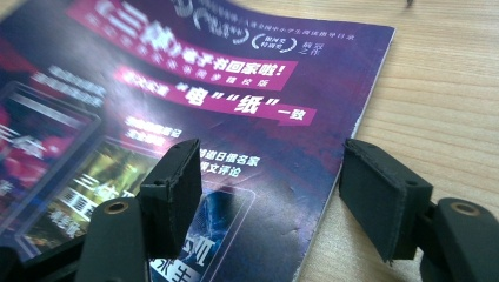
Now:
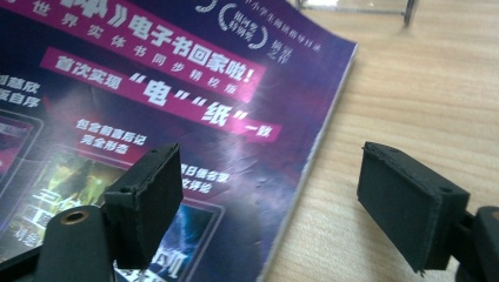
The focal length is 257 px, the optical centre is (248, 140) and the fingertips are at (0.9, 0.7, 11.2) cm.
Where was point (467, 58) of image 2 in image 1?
[473, 36]
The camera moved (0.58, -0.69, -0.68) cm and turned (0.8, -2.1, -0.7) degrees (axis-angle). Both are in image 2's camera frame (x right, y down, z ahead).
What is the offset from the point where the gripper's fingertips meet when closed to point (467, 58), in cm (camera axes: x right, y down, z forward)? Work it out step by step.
Match in image 1: (473, 36)
Lens distortion: small
With the camera's turn undone = (473, 36) rotated by (-0.8, 2.1, 0.7) degrees = (490, 40)
Parallax in x = 490 − 467 = 23 px
Pixels from centre = 490 − 248 = 242 px
Depth = (focal length × move right − pixels from centre × move ahead) ÷ parallax = (257 × 0.58 − 242 × (-0.68)) ÷ 23 = (149.06 − (-164.56)) ÷ 23 = 313.62 ÷ 23 = 13.6 cm
Right of the camera ≈ 11.7 cm
Down from the camera ≈ -4.5 cm
Offset = (right, down, depth) − fingertips = (11.7, -4.5, 13.6) − (0.9, 0.7, 11.2) = (10.8, -5.2, 2.4) cm
Between the fingers? no
